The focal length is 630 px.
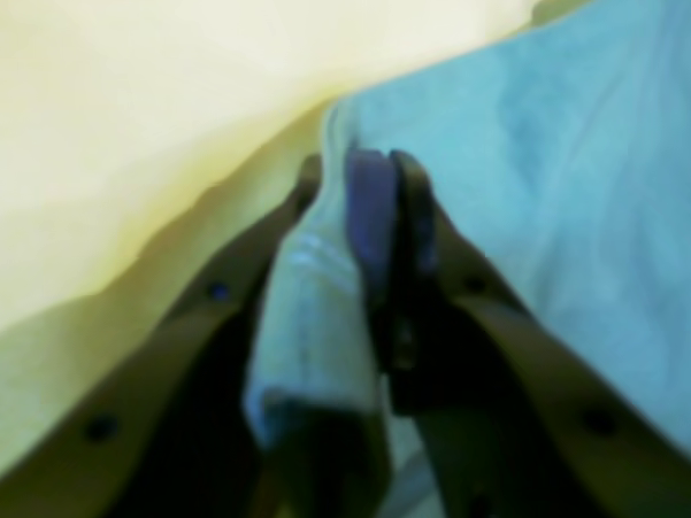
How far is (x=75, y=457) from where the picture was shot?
6.3cm

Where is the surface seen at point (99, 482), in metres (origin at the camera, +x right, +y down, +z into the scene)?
(-0.023, 0.021, 0.059)

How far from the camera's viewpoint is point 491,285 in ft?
0.301

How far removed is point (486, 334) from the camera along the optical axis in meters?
0.080

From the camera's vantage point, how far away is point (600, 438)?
6.5 centimetres

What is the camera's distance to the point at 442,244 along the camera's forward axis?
0.327ft

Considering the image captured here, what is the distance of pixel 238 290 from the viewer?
0.091 metres

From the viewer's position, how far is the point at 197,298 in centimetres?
8.9

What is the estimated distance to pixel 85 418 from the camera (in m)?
0.068

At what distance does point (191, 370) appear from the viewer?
7.6 centimetres
